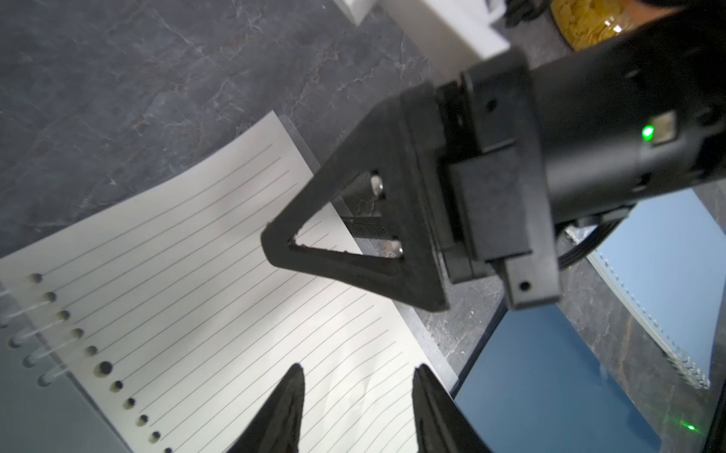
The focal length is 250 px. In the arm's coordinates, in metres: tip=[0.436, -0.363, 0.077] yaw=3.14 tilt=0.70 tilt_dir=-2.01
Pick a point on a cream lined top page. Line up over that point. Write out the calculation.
Cream lined top page: at (203, 297)
Spot straight below the gripper: (325, 333)
Offset right in the image ≈ -0.066 m
Offset up in the image ≈ 0.022 m
Image right, in the arm's axes = (cos(yaw), sin(yaw)) = (cos(3.14), sin(3.14)) = (-1.000, 0.002)
Image up, in the arm's axes = (-sin(yaw), cos(yaw)) = (-0.002, -1.000)
Move = offset right · image right + offset up · image up = -0.066 · (-1.000, 0.002) + 0.022 · (-0.002, -1.000) = (0.066, -0.022) m
New position = tip + move = (0.436, -0.363) + (0.066, -0.022) = (0.502, -0.385) m
Length of the move = √(0.066² + (-0.022)²) = 0.070 m
Lined up to begin with (within 0.02 m)? 0.070 ≥ 0.02, so no
